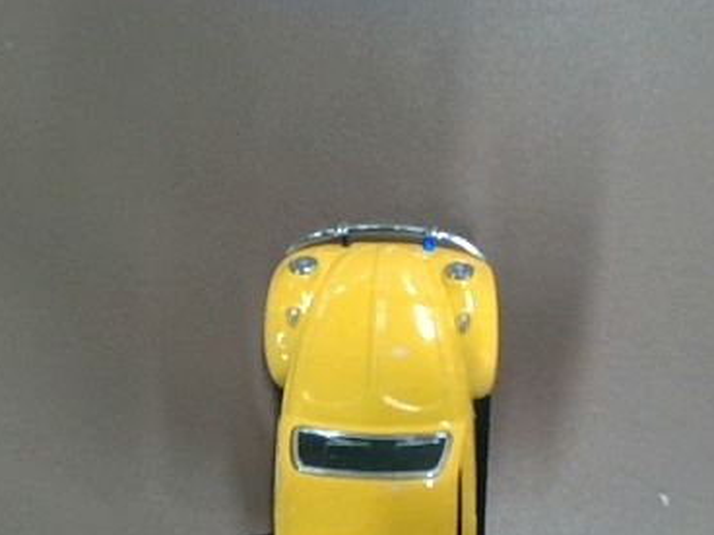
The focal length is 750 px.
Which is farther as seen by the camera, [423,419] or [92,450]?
[92,450]

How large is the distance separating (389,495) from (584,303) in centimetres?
6.3

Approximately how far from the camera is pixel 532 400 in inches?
6.41

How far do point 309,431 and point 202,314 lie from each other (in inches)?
1.85

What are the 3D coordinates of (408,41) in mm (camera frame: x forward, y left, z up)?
(160, -11, 47)

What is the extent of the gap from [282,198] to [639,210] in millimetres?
77

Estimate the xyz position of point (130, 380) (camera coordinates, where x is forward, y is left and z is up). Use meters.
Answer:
(0.170, 0.050, -0.025)

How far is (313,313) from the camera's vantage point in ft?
0.453

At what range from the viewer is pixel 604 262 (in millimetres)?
159

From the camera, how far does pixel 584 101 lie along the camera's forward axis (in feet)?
0.516

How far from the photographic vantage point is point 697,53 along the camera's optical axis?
155 mm

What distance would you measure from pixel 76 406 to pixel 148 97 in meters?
0.069

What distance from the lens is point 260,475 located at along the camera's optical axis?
16.9cm

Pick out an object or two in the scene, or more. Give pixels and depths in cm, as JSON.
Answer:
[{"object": "car", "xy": [375, 483], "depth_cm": 12.9}]

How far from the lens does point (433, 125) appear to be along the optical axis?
160 mm

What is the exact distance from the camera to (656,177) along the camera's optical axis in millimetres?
157

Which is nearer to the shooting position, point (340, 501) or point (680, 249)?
point (340, 501)
